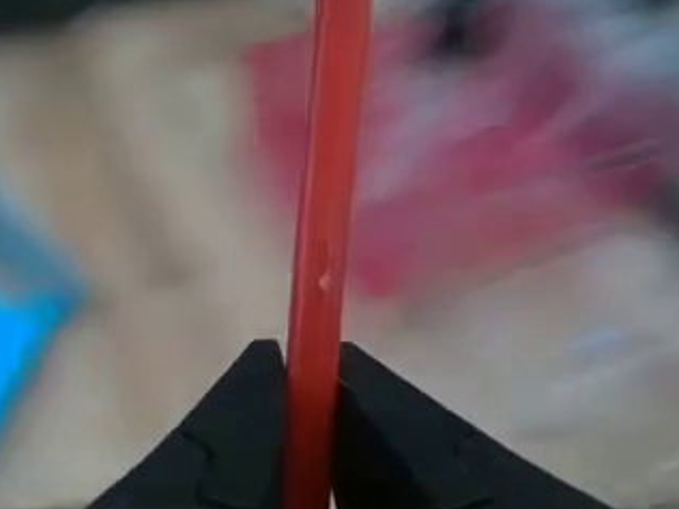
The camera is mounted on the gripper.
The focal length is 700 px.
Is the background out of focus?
Yes, it's blurry
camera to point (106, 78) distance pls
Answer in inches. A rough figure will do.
20 in.
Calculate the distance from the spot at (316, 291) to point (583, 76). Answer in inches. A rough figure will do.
17 in.
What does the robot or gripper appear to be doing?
Holding a long, thin object
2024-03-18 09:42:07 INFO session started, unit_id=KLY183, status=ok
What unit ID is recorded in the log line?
The unit ID in the log line is KLY183.
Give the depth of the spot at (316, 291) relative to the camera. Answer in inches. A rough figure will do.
4 in.
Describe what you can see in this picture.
A long red rod-like object runs up the middle between two black gripper fingers, with a blurry background of beige, pinkish-red and bright blue areas.
